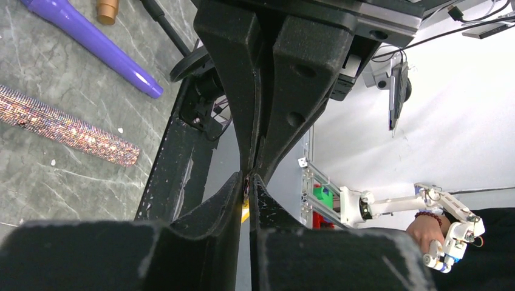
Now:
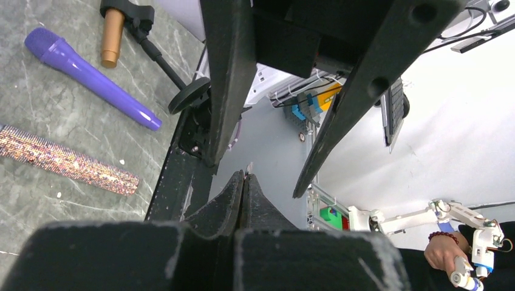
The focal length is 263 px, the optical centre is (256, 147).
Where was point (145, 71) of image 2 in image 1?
[145, 32]
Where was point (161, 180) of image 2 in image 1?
[161, 151]
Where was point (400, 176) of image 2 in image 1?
[389, 159]
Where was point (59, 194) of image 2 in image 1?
[53, 162]
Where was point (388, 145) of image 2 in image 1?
[391, 129]
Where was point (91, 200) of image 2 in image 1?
[88, 169]
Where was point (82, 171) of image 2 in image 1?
[79, 139]
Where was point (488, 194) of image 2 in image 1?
[468, 181]
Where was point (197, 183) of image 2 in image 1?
[198, 157]
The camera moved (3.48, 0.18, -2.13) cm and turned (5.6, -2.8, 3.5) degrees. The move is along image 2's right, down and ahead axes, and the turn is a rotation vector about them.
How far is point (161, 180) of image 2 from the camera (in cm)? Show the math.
In image 1: (161, 151)
Lens distortion: small
Corrected for the turn = (161, 151) rotated by (-5.6, 2.8, -3.5) degrees = (176, 182)
Shift in x = 176 - 161 = 15 px
Pixels from centre = 176 - 256 = -80 px
Depth = (focal length * move right - pixels from centre * move ahead) / shift = (263 * 3.48 - (-80) * (-2.13)) / 15 = (915.24 - 170.4) / 15 = 744.84 / 15 = 49.7 cm
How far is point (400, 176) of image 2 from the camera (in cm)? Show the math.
In image 1: (389, 159)
Lens distortion: small
Corrected for the turn = (389, 159) rotated by (-5.6, 2.8, -3.5) degrees = (408, 177)
Shift in x = 408 - 400 = 8 px, too small to triangulate
Depth by eye: about 168.6 cm
